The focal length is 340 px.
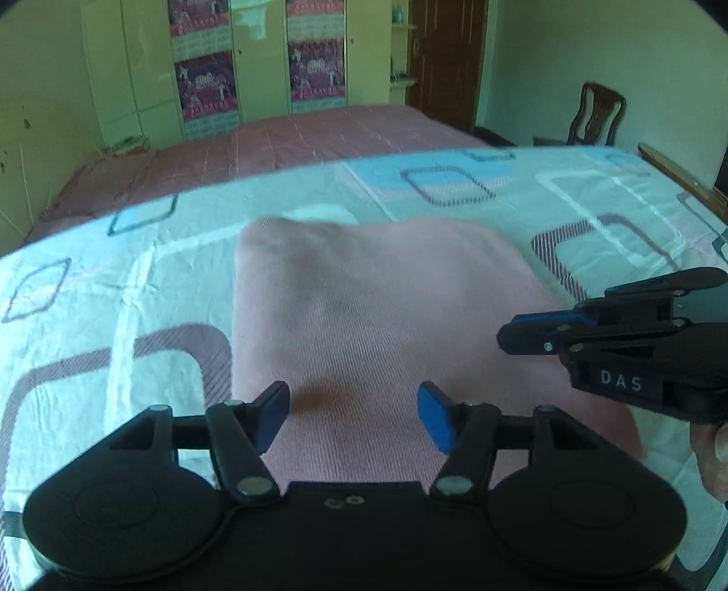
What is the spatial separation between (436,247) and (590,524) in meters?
0.247

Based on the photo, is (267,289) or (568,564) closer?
(568,564)

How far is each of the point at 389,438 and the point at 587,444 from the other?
0.101 meters

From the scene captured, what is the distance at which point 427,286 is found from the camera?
23.8 cm

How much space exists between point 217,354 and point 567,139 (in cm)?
285.4

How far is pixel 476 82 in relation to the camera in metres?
2.629

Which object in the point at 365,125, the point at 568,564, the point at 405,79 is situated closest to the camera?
the point at 568,564

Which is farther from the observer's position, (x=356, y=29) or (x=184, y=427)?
(x=356, y=29)

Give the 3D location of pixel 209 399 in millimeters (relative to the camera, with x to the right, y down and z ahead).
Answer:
(-99, 59, 207)

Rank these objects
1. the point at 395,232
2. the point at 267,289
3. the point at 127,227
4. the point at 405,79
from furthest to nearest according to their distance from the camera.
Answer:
the point at 405,79 → the point at 127,227 → the point at 395,232 → the point at 267,289

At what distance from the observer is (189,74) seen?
158.3 cm

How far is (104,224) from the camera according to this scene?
37.8 centimetres

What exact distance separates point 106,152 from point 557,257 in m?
2.439

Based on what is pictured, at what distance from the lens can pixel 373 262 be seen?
0.847ft

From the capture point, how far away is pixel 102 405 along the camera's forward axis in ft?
0.641

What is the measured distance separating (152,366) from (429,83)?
321.4cm

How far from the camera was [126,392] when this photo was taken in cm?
20.5

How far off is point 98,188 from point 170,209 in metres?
1.223

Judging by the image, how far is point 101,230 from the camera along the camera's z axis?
0.367m

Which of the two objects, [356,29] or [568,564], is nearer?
[568,564]

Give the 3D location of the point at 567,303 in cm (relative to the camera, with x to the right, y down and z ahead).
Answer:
(19.6, -0.7, 27.5)

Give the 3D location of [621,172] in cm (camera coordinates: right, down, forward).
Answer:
(57.0, -29.9, 52.1)

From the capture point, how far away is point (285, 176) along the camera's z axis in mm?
437
